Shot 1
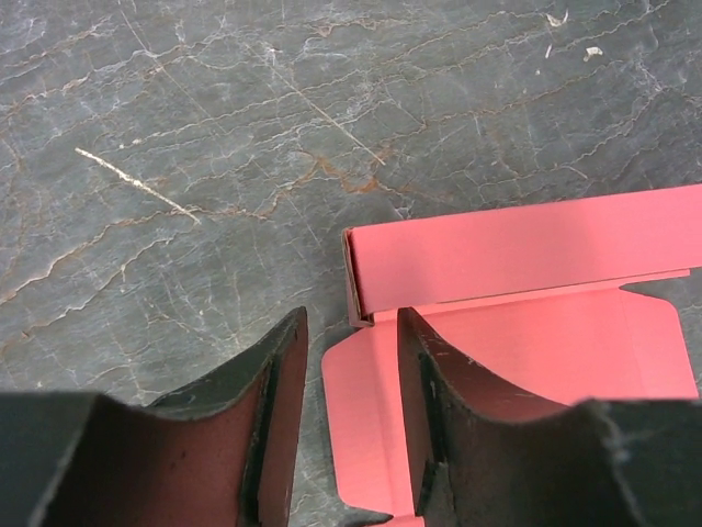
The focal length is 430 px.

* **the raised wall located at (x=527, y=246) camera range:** 111 mm
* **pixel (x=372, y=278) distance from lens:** 111 mm
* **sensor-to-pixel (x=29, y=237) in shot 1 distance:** 192 mm
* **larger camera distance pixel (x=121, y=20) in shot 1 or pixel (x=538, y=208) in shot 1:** pixel (x=121, y=20) in shot 1
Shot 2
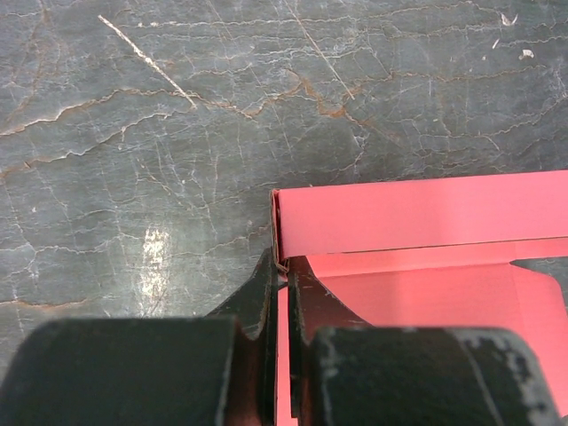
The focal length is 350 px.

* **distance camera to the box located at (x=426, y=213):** 110 mm
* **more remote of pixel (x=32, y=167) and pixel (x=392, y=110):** pixel (x=392, y=110)
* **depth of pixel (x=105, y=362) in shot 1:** 184 mm
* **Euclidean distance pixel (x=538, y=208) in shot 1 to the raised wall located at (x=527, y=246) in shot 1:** 11 mm
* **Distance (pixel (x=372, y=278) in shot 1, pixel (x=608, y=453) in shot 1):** 80 mm
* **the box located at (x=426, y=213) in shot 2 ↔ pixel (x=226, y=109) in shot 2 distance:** 125 mm
